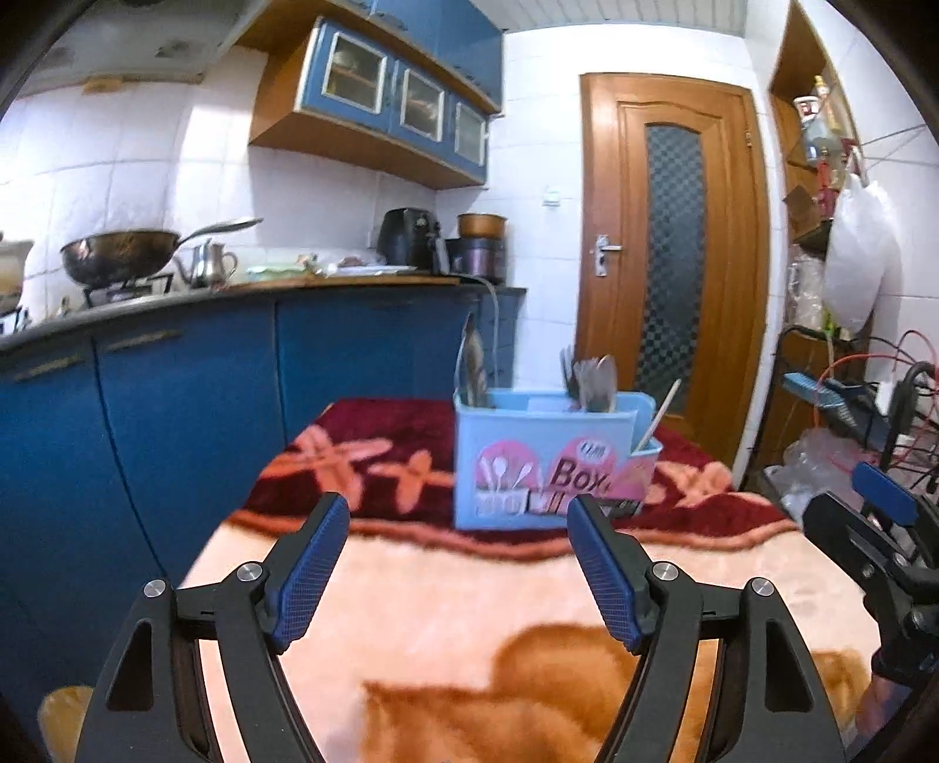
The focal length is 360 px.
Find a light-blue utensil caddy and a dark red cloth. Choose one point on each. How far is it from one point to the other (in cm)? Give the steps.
Light-blue utensil caddy: at (526, 454), depth ≈ 27.9 cm
Dark red cloth: at (357, 451), depth ≈ 41.7 cm
Gap in the image plane ≈ 17.6 cm
Depth gap = 41.7 − 27.9 = 13.8 cm
Total distance = √(gap in the image plane² + depth gap²) = √(17.6² + 13.8²) = 22.4 cm
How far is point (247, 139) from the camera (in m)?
0.82
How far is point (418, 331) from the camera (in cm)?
107.3
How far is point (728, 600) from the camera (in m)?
0.06
